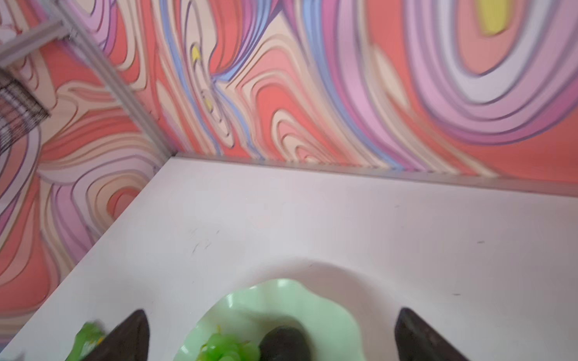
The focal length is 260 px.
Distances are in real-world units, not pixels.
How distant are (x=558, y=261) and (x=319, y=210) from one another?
272 mm

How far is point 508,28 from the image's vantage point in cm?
28.1

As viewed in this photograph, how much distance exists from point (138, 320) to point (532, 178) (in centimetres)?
47.2

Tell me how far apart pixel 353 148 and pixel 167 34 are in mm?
407

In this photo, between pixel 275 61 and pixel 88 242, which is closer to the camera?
pixel 275 61

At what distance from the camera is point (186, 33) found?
463mm

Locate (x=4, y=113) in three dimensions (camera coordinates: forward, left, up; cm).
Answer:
(47.8, 57.4, 12.6)

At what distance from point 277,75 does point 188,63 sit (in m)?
0.204

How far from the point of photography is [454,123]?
36.9cm

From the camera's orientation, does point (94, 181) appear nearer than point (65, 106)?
No

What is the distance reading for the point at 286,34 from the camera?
385 millimetres

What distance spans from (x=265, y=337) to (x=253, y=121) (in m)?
0.381

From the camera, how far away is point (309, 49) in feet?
1.265

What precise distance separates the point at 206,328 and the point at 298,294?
0.115 metres

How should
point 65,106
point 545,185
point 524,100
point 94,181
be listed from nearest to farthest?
point 524,100
point 545,185
point 65,106
point 94,181

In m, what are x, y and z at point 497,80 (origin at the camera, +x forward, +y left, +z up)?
(0.316, -0.237, 0.108)

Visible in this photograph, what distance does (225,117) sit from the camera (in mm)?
576

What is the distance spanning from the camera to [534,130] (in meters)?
0.334

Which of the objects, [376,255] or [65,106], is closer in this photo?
[376,255]

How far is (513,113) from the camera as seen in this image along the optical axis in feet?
1.089

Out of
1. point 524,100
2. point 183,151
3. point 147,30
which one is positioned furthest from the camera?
point 183,151

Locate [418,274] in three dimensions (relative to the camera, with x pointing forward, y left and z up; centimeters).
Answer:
(32.6, -15.3, -10.4)

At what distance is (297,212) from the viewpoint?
0.451 m
